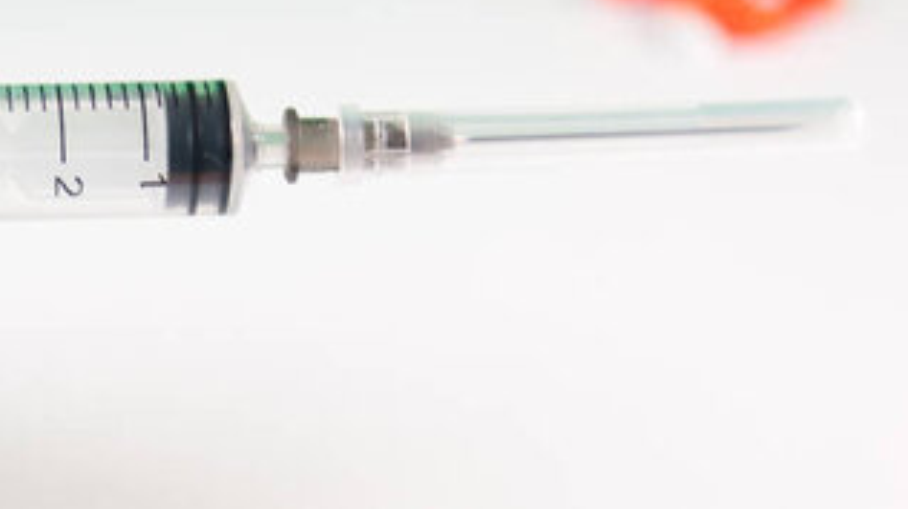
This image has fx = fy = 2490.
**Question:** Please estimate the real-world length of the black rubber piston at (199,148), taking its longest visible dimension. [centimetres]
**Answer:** 1.2

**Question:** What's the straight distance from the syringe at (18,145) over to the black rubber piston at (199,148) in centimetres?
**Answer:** 1.8

